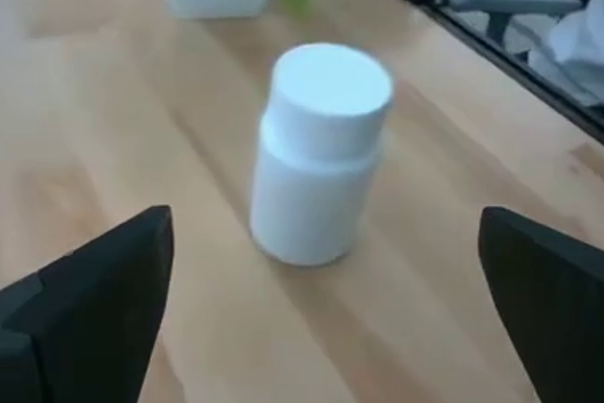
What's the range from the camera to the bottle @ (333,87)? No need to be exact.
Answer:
Looks like 0.15 m.
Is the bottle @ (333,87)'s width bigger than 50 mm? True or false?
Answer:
False
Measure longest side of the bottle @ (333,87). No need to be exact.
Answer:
0.08 m or so.
